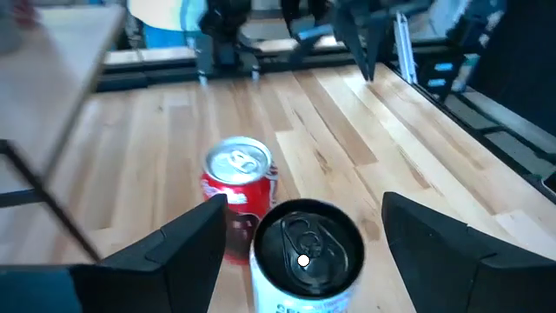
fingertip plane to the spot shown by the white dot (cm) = 0.6
